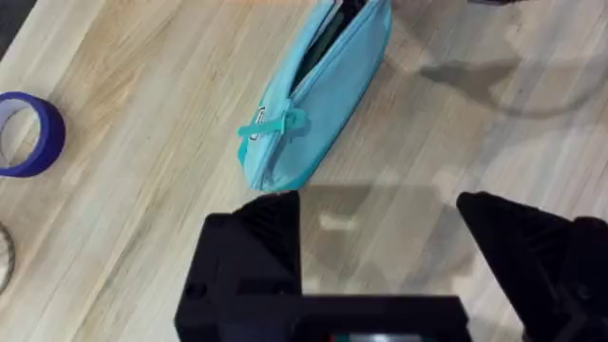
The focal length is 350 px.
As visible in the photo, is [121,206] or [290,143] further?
[121,206]

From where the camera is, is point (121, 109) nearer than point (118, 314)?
No

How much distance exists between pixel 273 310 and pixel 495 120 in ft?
1.049

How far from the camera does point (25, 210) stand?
1.317 ft

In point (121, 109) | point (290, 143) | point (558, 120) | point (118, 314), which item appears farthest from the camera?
point (121, 109)

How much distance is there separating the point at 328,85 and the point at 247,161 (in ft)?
0.350

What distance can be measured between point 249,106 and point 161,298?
0.745 ft

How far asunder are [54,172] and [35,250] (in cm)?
9.1

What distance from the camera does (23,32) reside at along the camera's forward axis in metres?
0.429

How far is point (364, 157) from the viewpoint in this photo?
0.358 metres

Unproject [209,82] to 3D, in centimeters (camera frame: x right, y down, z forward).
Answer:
(-10.4, -10.4, 39.0)

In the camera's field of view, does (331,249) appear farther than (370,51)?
Yes

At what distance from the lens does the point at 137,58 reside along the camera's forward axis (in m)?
0.405

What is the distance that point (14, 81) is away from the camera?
0.423m

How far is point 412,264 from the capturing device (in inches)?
13.40

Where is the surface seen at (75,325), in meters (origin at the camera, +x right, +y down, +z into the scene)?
(-0.247, 0.165, 0.378)

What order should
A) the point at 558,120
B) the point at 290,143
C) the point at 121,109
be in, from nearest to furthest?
1. the point at 290,143
2. the point at 558,120
3. the point at 121,109

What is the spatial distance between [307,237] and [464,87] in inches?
8.71

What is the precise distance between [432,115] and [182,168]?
27.2 centimetres

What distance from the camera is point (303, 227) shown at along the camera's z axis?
1.173 ft

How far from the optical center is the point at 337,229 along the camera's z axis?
1.159 feet

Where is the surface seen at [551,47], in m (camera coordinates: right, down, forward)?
(0.251, -0.127, 0.347)

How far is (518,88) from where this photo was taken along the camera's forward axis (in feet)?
1.136
